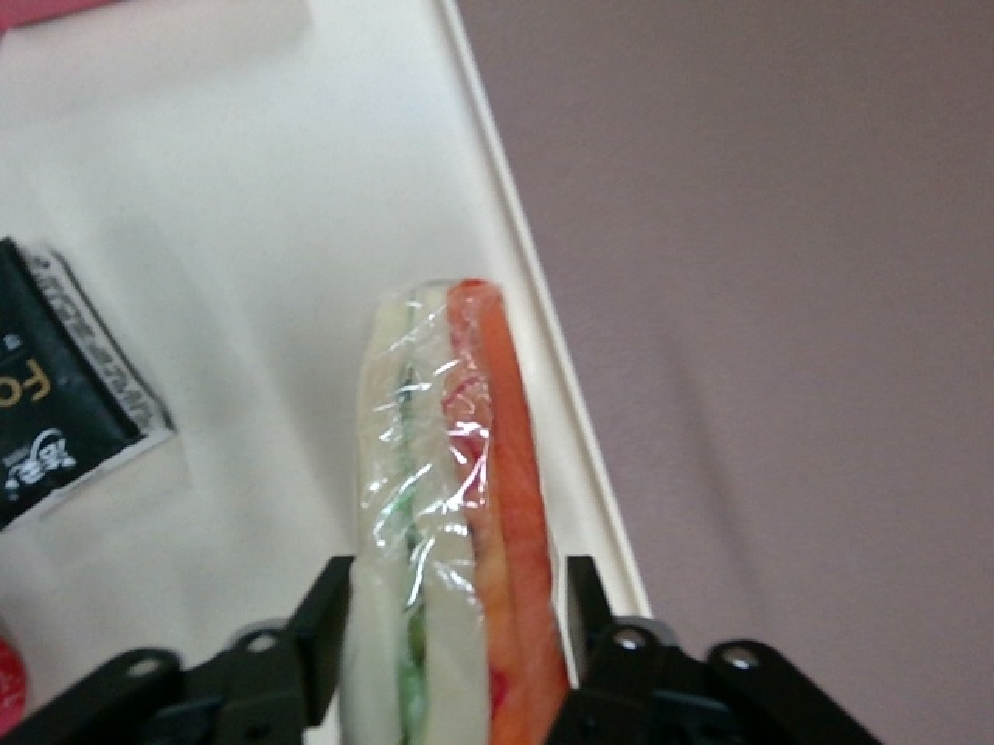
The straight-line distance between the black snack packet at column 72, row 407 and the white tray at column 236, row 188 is 86 millimeters.
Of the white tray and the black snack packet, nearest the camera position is the black snack packet.
